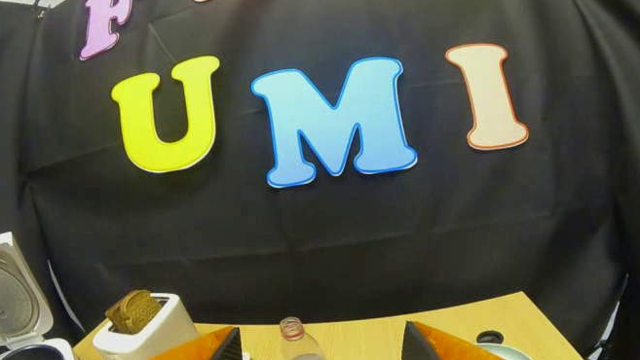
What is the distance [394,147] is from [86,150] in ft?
2.789

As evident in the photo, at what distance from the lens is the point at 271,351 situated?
1.827 feet

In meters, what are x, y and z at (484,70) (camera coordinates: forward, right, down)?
(0.664, 0.408, -0.317)

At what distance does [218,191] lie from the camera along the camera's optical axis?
74.2 centimetres

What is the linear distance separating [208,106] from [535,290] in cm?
100.8

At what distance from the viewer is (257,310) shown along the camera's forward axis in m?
0.757

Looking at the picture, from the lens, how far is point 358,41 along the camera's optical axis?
699 mm

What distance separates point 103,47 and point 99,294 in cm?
87.5

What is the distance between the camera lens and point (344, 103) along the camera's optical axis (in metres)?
0.710

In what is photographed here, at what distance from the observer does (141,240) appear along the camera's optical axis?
2.488 ft

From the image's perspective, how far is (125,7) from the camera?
2.321ft

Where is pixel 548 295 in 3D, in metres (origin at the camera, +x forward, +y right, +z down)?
(0.633, 0.628, 0.345)

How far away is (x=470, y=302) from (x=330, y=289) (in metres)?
0.372

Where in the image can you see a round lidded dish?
(504, 352)

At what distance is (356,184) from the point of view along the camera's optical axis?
28.14 inches
